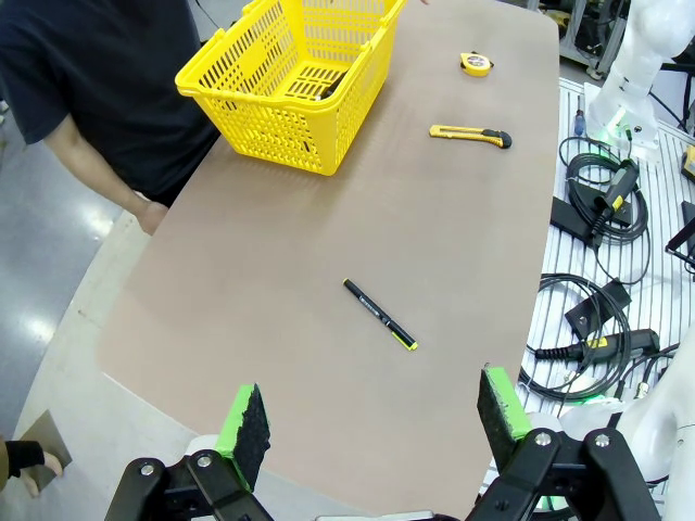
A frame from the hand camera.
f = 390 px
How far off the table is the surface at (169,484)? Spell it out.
Four hundred millimetres
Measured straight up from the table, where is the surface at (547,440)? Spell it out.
Four hundred millimetres
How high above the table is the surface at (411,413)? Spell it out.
Zero millimetres
